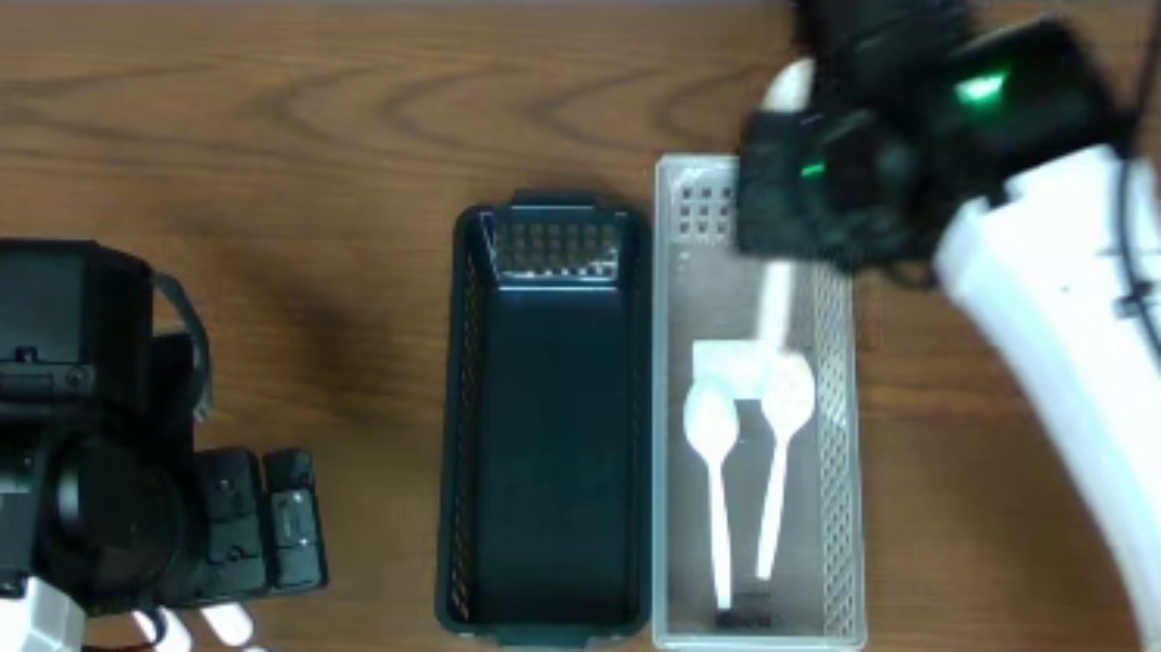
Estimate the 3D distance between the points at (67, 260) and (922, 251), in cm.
31.3
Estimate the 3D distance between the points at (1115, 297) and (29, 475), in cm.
36.0
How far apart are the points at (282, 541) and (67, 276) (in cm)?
16.9
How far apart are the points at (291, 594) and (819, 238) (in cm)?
29.7
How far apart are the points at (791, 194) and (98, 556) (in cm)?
36.4
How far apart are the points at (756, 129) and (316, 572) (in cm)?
29.3
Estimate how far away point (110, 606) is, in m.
0.619
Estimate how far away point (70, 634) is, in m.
0.462
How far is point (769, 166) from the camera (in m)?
0.680
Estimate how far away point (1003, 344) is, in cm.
52.4
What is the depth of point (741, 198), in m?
0.679
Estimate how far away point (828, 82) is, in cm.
58.8
